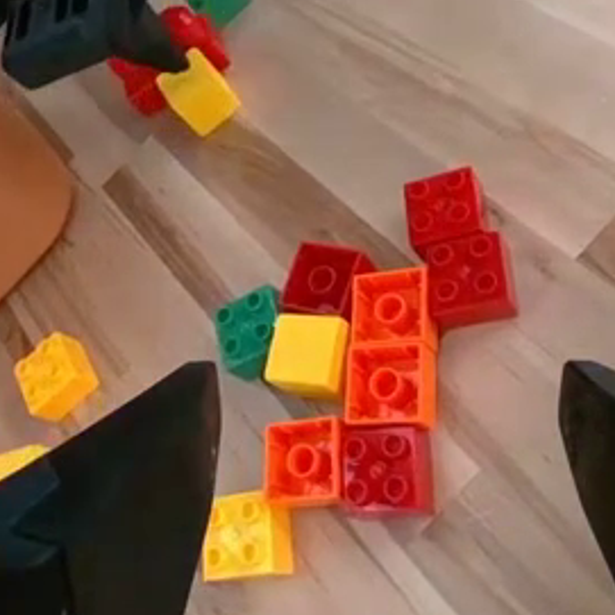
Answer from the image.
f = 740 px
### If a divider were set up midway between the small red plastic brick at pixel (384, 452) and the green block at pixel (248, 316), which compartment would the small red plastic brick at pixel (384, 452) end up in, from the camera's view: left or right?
Right

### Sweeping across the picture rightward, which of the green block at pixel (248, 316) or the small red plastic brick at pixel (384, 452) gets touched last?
The small red plastic brick

